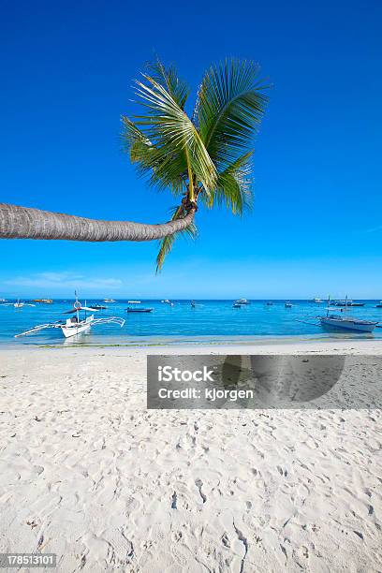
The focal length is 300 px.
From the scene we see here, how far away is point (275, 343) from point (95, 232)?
1972 cm

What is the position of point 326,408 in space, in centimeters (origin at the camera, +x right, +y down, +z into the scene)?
(265, 239, 593)

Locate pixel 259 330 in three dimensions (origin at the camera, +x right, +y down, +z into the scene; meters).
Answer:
(7.42, 4.80, 32.66)

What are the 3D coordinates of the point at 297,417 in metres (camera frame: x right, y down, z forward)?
(1.94, 2.39, 5.53)

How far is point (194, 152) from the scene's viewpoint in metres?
4.70

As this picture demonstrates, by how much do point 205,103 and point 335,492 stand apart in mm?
5797

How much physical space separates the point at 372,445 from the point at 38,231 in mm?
5258

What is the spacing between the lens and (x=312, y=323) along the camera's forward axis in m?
41.8

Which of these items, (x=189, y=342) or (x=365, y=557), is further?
(x=189, y=342)

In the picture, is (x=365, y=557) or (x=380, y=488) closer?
(x=365, y=557)

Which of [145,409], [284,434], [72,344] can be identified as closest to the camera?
[284,434]

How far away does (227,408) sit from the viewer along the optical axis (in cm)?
593

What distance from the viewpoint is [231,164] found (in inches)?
234

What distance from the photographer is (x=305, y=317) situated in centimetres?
5350

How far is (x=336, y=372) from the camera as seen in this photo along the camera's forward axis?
903 cm

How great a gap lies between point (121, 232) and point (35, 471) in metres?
3.16

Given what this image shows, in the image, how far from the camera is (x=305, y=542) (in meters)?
2.72

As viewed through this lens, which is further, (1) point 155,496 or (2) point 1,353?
(2) point 1,353

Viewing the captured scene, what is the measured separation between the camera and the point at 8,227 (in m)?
2.62

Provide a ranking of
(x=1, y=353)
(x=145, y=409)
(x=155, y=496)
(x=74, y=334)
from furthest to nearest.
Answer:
(x=74, y=334), (x=1, y=353), (x=145, y=409), (x=155, y=496)

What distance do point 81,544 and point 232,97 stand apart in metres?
6.23

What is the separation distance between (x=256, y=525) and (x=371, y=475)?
1762 millimetres

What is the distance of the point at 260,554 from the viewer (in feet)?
8.55
